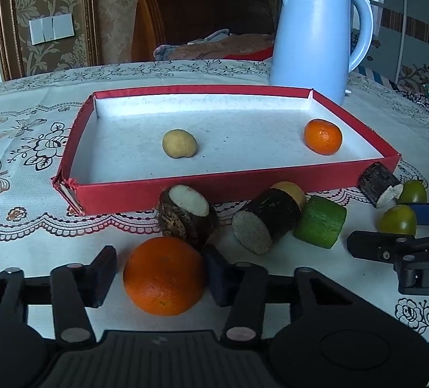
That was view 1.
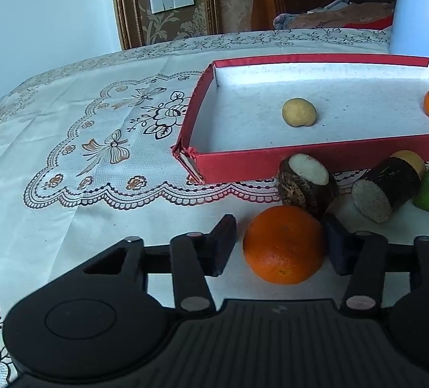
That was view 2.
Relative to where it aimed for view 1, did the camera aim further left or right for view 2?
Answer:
left
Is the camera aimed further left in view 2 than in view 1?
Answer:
yes
